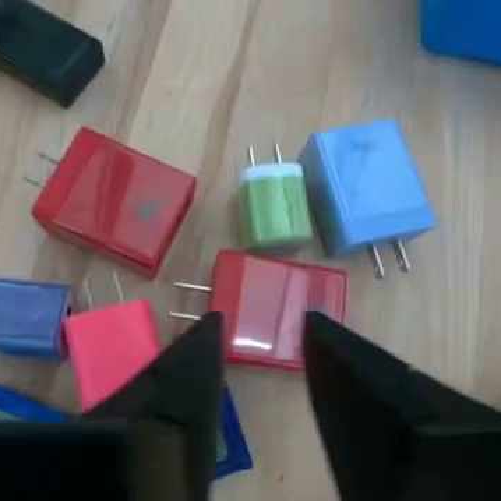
**Question:** If this image were projected onto a see-through screen, is the light blue block @ [370, 203] on the right or left for viewers on the projector's side?
**Answer:** Right

**Question:** Switching this landscape shot to portrait by rotating it 90 degrees to the right, is the red plug-in charger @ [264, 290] above or below the red plug block @ [115, 196]?
**Answer:** Below

**Question:** If the red plug block @ [115, 196] were packed so it is in the same image column as the red plug-in charger, would that mean pushing it left?
**Answer:** No

**Question:** If this image loads line by line from the top down, which of the red plug-in charger or the red plug block @ [115, 196] appears on screen first?
**Answer:** The red plug block

**Question:** In pixel coordinates where y counts downward from the top row, which of the light blue block @ [370, 203] or the red plug-in charger has the smaller y value?
**Answer:** The light blue block

